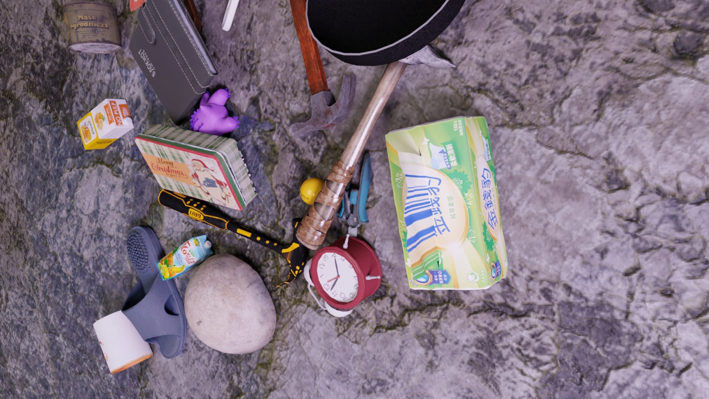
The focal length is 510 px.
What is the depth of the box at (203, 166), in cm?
82.3
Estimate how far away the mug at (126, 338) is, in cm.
102.1
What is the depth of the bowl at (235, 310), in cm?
83.1
